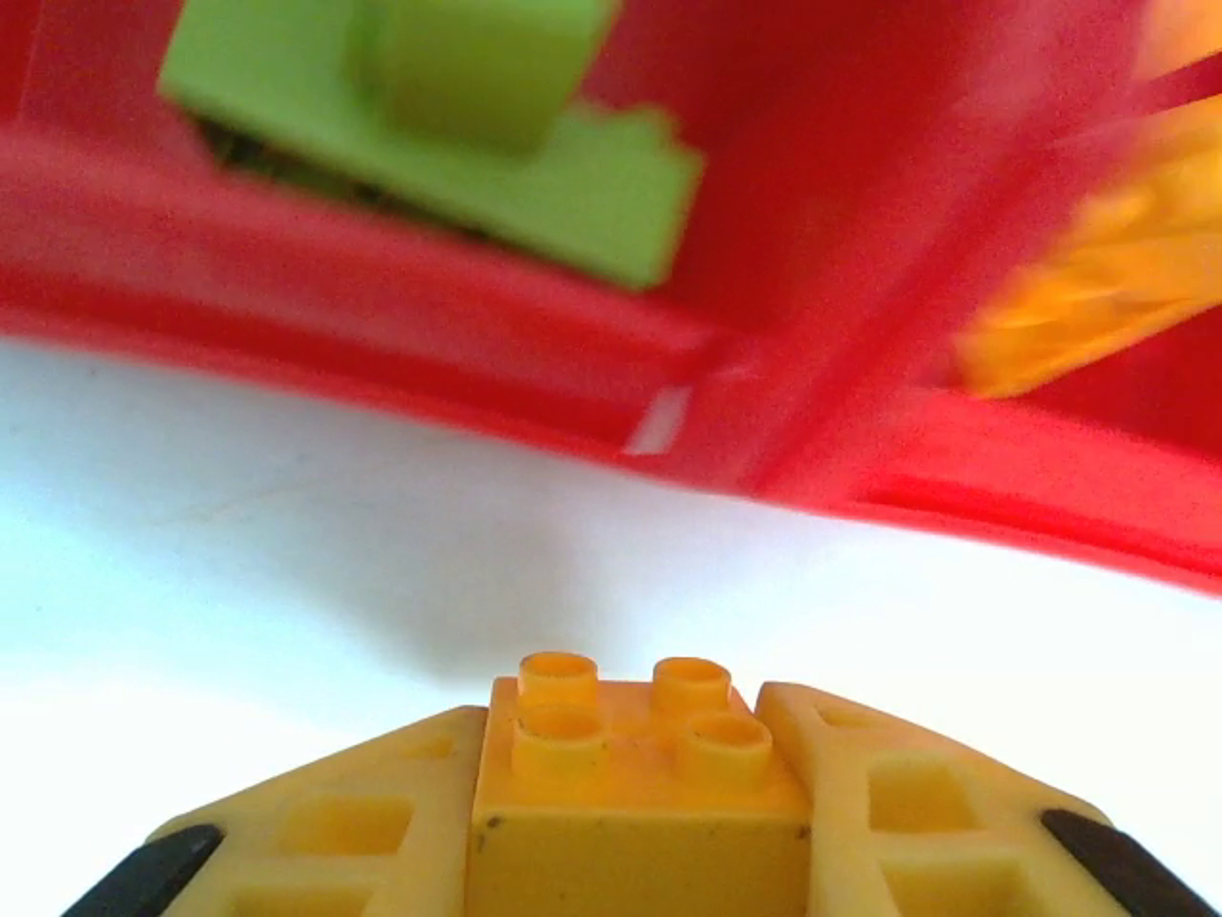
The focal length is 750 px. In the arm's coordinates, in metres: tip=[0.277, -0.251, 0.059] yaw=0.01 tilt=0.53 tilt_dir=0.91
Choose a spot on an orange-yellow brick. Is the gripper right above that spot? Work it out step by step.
Orange-yellow brick: at (640, 812)
Spot straight below the gripper: (539, 643)
Gap right in the picture ≈ -0.009 m (as if seen from straight overhead; perspective puts the point's pixel right of the landing spot)
Gap up in the picture ≈ 0.007 m (as if seen from straight overhead; perspective puts the point's pixel below the landing spot)
Picture right, in the arm's axes = (cos(yaw), sin(yaw)) = (cos(0.01), sin(0.01)) = (1.000, 0.010)
Picture up, in the arm's axes = (-sin(yaw), cos(yaw)) = (-0.010, 1.000)
Move = gap right * picture right + gap up * picture up = -0.009 * (1.000, 0.010) + 0.007 * (-0.010, 1.000) = (-0.009, 0.007) m
Goal = tip + move = (0.277, -0.251) + (-0.009, 0.007) = (0.268, -0.244) m
Distance to move = sqrt((-0.009)^2 + 0.007^2) = 0.011 m
Lined up (within 0.02 m)? 0.011 < 0.02, so yes
